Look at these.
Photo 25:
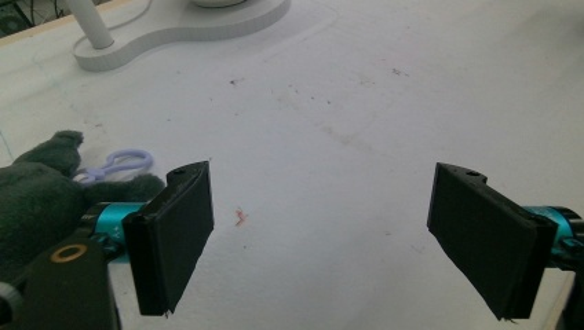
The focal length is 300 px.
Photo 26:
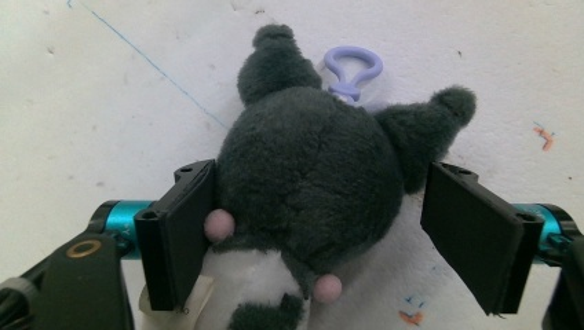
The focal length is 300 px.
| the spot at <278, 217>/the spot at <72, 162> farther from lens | The spot at <72, 162>. |
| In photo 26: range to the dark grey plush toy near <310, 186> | 9 centimetres. |
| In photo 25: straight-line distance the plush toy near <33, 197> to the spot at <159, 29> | 23 centimetres. |
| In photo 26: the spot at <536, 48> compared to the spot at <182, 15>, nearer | The spot at <536, 48>. |
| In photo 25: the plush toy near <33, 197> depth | 14 centimetres. |
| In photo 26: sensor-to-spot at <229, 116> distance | 15 centimetres. |
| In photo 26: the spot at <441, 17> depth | 15 centimetres. |
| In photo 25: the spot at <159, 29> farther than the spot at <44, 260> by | 25 centimetres. |
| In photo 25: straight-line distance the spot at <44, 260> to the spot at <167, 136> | 18 centimetres. |
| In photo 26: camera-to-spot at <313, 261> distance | 9 centimetres. |
